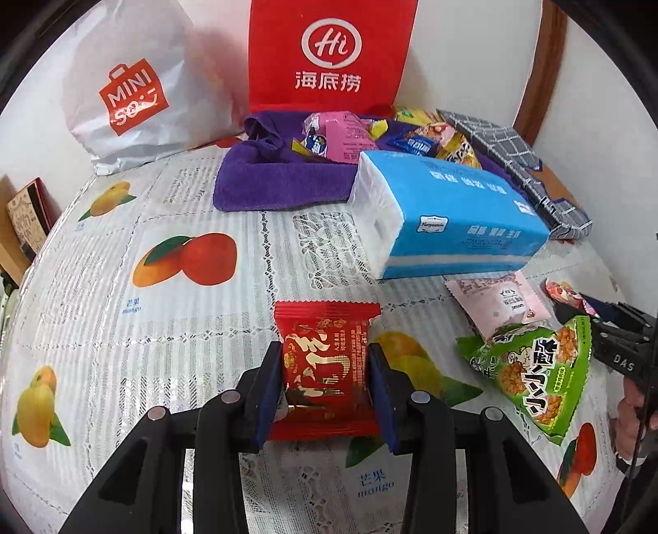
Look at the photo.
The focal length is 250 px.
**Question:** What depth does the camera see the pale pink packet at (502, 299) at? Roughly is fine.
**Answer:** Close to 6 inches.

**Question:** Who is nearer to the camera, the spot at (334, 383) or the spot at (131, 243)?
**Answer:** The spot at (334, 383) is closer to the camera.

**Question:** Along the viewing direction, how far away is the spot at (406, 175)? Roughly is fine.
**Answer:** Approximately 6 inches.

**Question:** Need depth of the spot at (300, 500) from the camera. Roughly is fine.
**Answer:** 3 inches.

**Question:** The spot at (414, 301) further away than the spot at (486, 111)? Reply YES or NO.
**Answer:** NO

